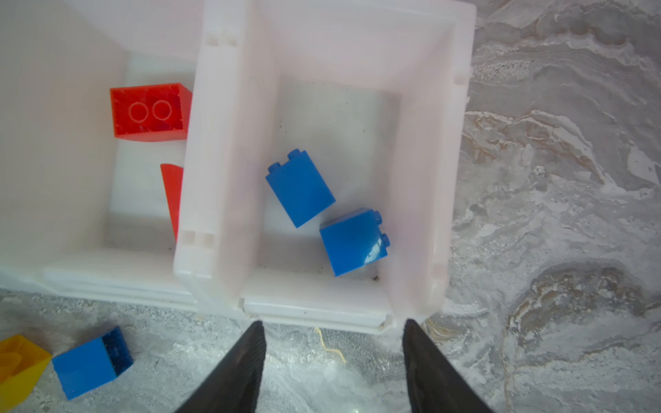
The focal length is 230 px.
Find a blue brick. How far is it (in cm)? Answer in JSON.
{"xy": [294, 179], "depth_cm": 15.3}
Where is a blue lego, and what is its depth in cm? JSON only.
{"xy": [93, 364], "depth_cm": 17.0}
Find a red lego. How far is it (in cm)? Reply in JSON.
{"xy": [150, 109], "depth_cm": 16.3}
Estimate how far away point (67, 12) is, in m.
0.139
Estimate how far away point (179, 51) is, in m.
0.172
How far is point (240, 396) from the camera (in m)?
0.074
